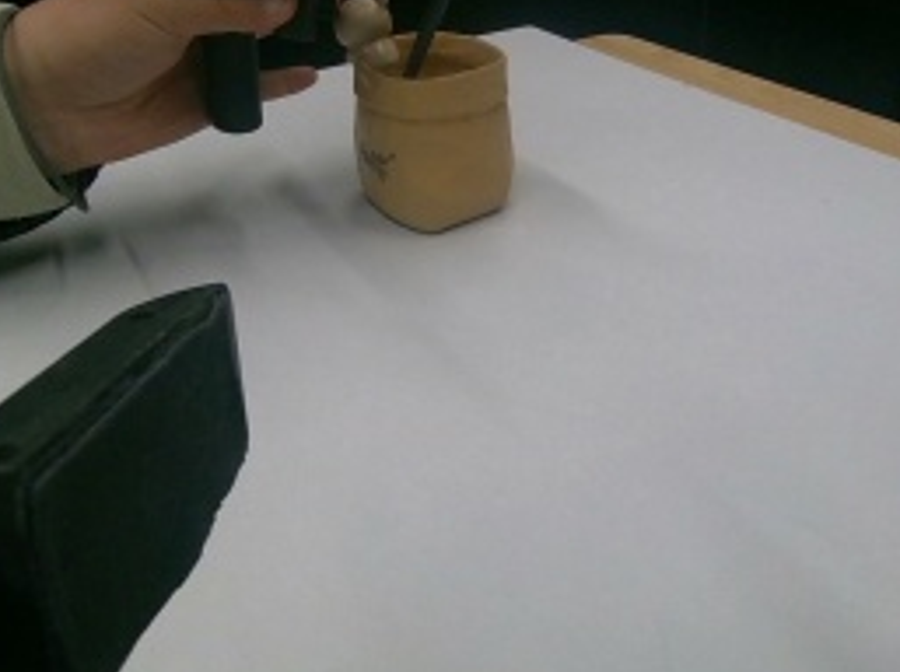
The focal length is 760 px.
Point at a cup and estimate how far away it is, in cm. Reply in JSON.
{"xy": [439, 131], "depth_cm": 34.6}
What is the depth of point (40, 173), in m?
0.322
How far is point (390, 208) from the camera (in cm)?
37.1
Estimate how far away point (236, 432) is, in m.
0.088
